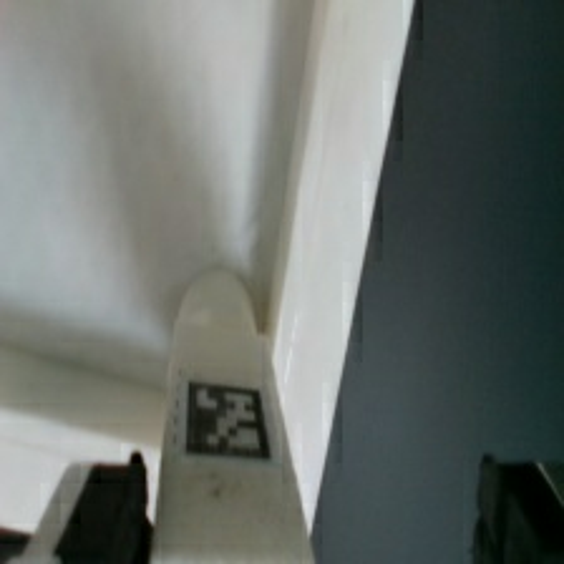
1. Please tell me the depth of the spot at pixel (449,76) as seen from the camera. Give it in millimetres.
167
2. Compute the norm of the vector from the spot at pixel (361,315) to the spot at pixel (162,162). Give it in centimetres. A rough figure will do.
9
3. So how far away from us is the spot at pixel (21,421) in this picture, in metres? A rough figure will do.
0.14
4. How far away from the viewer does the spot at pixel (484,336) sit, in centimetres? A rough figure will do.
19
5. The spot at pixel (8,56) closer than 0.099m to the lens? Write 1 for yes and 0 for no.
0
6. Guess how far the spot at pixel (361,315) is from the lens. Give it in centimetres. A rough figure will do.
18
